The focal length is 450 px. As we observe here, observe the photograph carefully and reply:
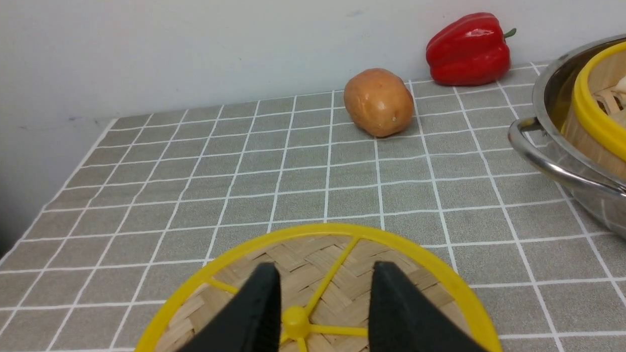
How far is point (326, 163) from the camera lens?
436mm

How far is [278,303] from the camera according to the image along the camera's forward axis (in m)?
0.10

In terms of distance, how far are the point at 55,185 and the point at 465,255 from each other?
1.949ft

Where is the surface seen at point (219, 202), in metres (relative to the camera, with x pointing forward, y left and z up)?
(0.412, 0.085, -0.024)

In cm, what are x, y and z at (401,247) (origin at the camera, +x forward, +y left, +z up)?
(31.2, -6.1, -5.0)

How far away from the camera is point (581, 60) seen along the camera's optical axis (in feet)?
1.24

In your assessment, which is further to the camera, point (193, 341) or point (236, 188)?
point (236, 188)

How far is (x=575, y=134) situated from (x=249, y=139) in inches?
12.24

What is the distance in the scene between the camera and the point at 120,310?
12.93 inches

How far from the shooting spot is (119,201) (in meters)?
0.44

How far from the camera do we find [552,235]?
0.32 m

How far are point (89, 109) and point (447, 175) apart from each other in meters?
0.45

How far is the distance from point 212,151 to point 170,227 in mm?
117

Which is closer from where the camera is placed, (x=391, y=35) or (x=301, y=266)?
(x=301, y=266)

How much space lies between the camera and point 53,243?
403 mm

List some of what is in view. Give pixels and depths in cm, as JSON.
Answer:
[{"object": "central knob", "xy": [295, 317], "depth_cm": 25.2}]

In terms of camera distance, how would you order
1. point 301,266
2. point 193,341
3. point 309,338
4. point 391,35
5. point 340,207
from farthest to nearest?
point 391,35, point 340,207, point 301,266, point 309,338, point 193,341

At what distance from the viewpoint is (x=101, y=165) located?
0.50 metres
